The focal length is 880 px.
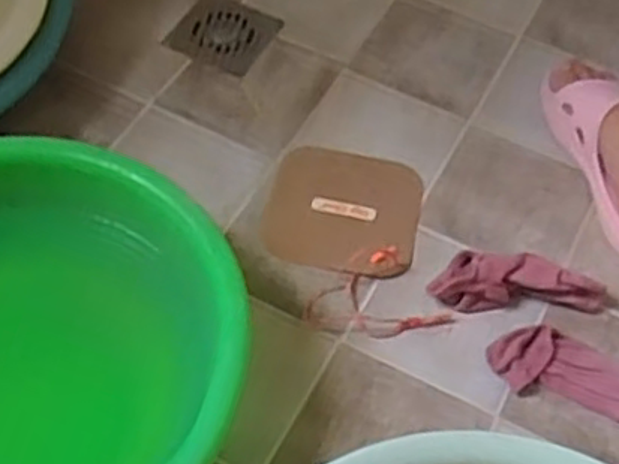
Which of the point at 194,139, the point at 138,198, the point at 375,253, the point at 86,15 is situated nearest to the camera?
the point at 138,198

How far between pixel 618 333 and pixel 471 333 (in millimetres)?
137

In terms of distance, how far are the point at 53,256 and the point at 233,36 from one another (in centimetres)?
36.3

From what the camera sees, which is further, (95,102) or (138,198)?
(95,102)

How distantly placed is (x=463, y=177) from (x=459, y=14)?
241 millimetres

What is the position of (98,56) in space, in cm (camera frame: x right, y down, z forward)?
(-22.8, -18.8, 96.7)

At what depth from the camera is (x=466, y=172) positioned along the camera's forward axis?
0.899 meters

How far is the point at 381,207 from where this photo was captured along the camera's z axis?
0.863 metres

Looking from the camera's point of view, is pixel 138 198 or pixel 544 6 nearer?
pixel 138 198

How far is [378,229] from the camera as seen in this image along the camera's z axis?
2.771ft

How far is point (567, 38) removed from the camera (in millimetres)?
1026

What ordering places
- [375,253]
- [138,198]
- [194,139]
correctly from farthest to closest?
[194,139]
[375,253]
[138,198]

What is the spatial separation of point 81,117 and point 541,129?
483mm

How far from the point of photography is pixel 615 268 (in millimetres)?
836

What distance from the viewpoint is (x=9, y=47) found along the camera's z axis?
83.1 cm

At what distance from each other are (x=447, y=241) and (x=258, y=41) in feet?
1.084

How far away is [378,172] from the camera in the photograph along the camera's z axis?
35.18 inches

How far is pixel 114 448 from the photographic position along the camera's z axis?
752 millimetres

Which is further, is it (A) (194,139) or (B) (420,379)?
(A) (194,139)

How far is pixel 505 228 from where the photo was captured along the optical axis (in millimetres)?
856

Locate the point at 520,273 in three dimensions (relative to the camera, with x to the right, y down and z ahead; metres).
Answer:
(0.190, 0.037, 0.783)

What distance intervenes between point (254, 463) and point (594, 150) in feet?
1.482

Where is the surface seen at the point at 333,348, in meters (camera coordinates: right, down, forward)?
(0.021, 0.104, 0.773)
